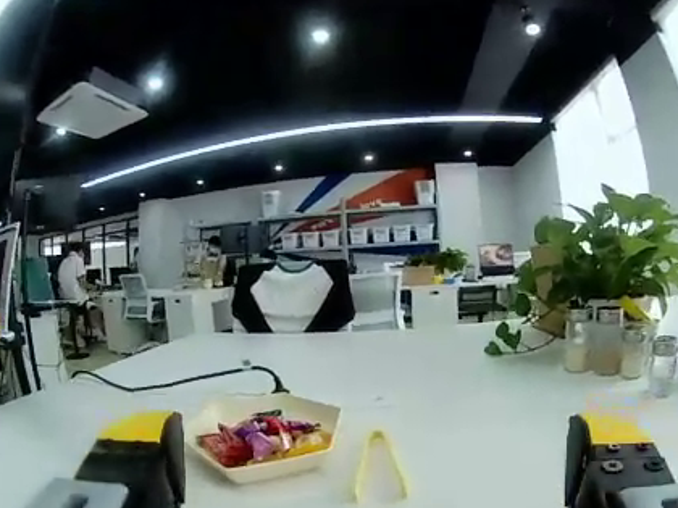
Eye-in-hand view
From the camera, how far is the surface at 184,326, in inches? 125.5
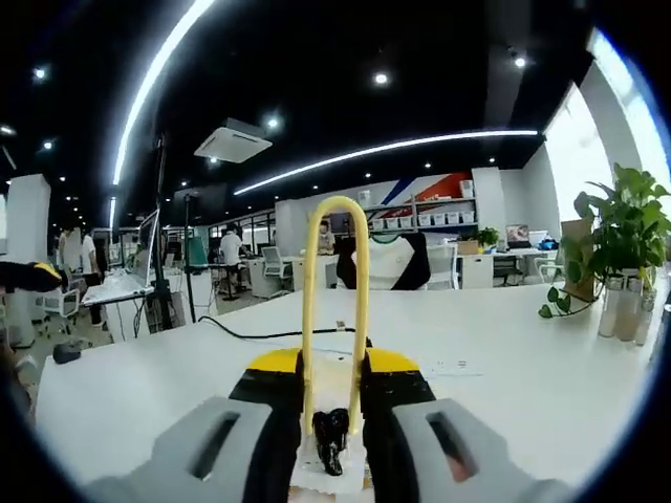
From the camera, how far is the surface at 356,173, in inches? 201.2
